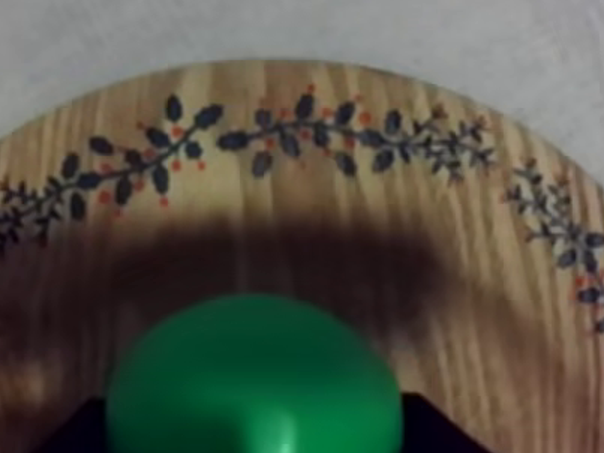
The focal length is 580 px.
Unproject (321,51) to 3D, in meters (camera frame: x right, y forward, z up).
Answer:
(0.008, 0.197, 0.061)

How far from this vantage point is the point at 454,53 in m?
0.20

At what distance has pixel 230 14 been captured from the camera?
0.658 ft

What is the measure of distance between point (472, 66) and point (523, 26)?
0.097 ft

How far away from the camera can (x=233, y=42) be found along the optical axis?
0.20 m

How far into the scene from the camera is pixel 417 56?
19.6 centimetres

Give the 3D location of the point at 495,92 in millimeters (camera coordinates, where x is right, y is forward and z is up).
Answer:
(69, 195, 48)

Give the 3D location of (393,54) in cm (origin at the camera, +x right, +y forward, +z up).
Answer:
(3.3, 19.7, 6.0)

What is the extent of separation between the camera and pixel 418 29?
19.8cm

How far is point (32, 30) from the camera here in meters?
0.20

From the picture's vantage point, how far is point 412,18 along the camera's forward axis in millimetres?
199

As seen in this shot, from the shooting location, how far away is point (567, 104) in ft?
0.64

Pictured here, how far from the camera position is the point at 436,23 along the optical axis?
199 millimetres
